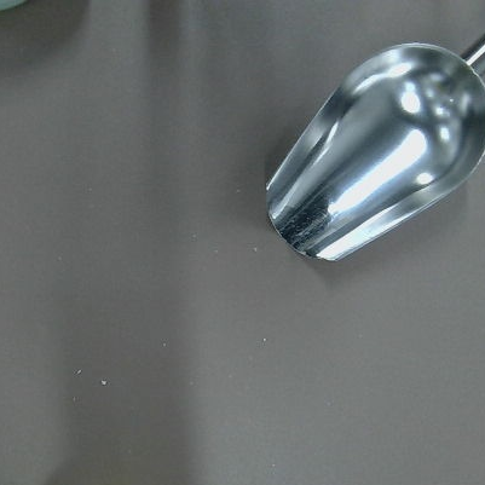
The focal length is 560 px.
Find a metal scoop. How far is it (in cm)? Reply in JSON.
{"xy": [399, 136], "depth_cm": 35.6}
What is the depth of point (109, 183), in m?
0.40
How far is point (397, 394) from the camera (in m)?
0.38
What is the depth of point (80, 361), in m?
0.40
